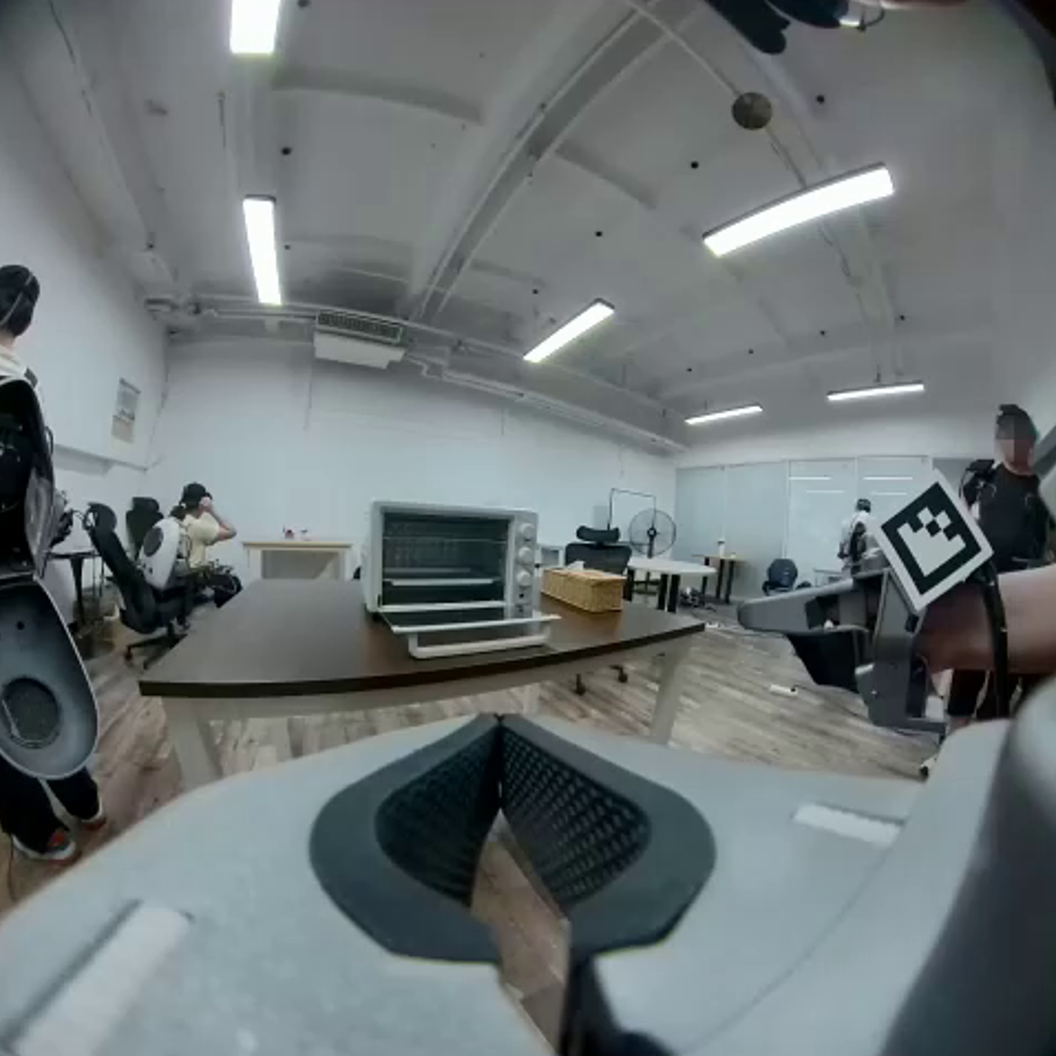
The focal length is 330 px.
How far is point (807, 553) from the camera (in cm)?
398.7
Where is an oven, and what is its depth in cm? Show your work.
Pixel: (489, 599)
Edge pixels: (363, 579), (537, 579)
Size in pixels = 537 - 363 = 174 px
True size ≈ 43.3 cm
Depth = focal length × true size / size in pixels = 330 × 43.3 / 174 = 82.1 cm
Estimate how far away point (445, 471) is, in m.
4.311
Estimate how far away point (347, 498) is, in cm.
379.7
